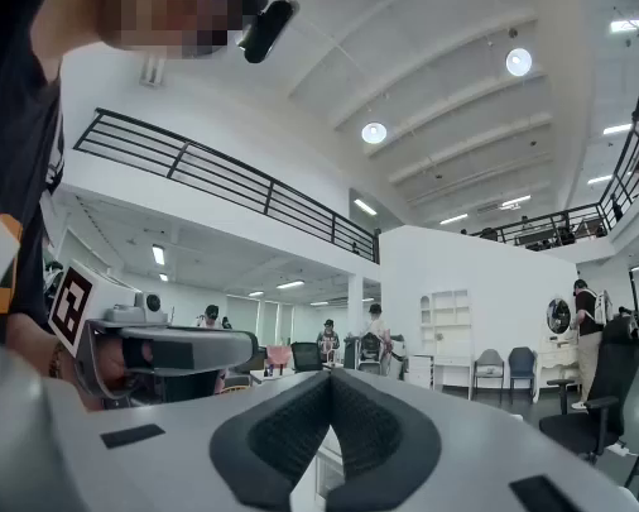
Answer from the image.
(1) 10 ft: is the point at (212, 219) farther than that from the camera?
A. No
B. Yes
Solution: A. No
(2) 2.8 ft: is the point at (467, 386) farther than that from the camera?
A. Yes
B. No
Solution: A. Yes
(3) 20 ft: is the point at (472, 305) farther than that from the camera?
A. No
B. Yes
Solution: A. No
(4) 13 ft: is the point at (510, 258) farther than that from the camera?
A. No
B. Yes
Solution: A. No
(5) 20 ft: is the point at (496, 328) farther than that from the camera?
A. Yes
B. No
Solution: B. No
